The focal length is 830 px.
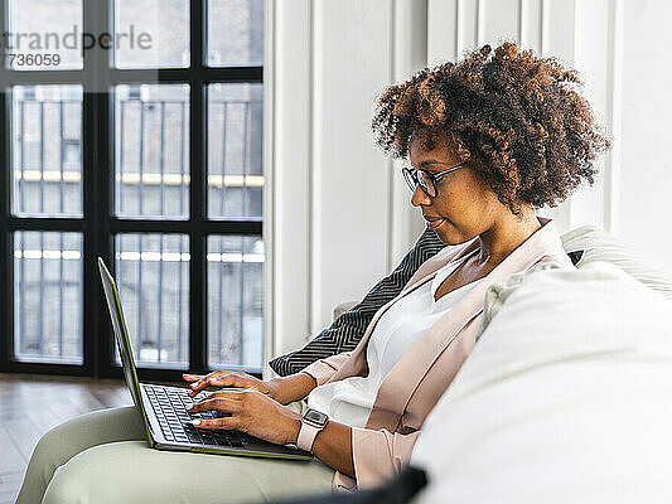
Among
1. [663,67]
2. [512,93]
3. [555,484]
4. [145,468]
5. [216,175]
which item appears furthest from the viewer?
[216,175]

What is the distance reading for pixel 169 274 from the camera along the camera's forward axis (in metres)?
4.08

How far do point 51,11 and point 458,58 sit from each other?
251cm

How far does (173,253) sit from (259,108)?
82cm

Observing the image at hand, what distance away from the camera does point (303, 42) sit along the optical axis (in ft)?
8.49

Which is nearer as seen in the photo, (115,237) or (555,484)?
(555,484)

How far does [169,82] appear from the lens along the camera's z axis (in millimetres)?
3999

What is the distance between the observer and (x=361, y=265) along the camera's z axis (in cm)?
259

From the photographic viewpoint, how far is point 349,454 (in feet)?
4.12

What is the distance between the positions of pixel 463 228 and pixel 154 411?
63cm

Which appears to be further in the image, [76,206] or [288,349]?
[76,206]

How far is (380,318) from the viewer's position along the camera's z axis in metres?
1.68

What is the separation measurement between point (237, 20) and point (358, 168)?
1.69 metres

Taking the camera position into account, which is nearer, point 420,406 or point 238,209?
point 420,406

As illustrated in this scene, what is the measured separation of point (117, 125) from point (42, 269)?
0.83 meters

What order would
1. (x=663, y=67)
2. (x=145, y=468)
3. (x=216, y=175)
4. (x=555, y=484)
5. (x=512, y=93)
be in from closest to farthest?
(x=555, y=484) < (x=145, y=468) < (x=512, y=93) < (x=663, y=67) < (x=216, y=175)

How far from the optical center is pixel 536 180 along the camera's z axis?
1469 mm

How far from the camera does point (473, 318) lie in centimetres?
131

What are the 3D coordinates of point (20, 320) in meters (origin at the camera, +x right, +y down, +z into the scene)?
(-1.61, 0.35, 4.24)

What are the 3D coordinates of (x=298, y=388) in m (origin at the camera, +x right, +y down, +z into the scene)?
(-0.08, 0.28, 1.70)

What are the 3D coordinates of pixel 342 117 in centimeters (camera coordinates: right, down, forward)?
(2, -42, 258)

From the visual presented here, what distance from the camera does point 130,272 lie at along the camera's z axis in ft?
13.5

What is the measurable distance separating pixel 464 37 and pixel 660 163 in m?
0.66
